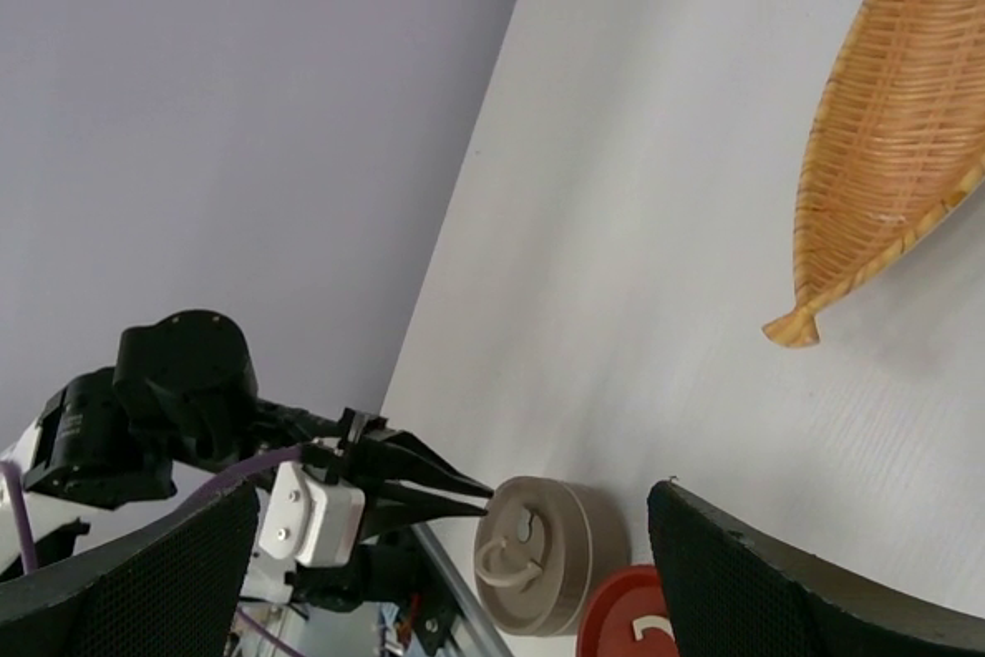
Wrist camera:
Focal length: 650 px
Measured along the approach axis, the fingertips are short of the beige lid located at <551, 538> by 138mm.
Measured left/right from the fingertips, the beige lid located at <551, 538> sits 65mm to the right.
